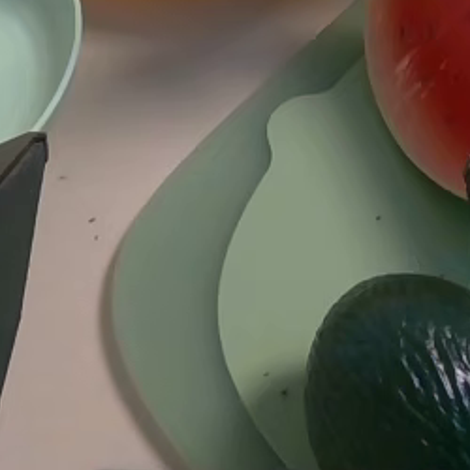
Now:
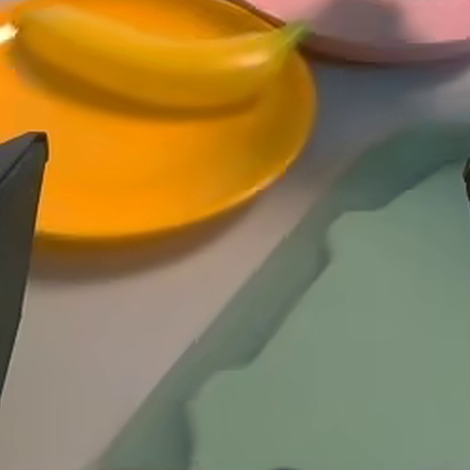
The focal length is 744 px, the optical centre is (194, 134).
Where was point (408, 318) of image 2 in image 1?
out of view
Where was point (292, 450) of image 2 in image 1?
[366, 174]
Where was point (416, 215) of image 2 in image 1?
out of view
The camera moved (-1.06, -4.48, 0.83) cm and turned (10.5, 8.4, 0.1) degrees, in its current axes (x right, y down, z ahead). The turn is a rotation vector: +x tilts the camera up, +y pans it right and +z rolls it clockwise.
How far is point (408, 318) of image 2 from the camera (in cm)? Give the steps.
Same point in image 1: out of view, so can't triangulate
Depth ~ 28.6 cm
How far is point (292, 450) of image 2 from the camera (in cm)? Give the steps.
Same point in image 1: (366, 174)
Lens distortion: small
Corrected for the turn = (366, 174) rotated by (-10.5, -8.4, -0.1) degrees = (257, 311)
Parallax in y = 311 - 450 = -139 px
Pixels from centre = 311 - 134 = 177 px
Depth = (focal length * move down - pixels from centre * move ahead) / parallax = (744 * (-4.48) - 177 * 0.83) / (-139) = (-3333.12 - 146.91) / (-139) = -3480.03 / (-139) = 25.0 cm
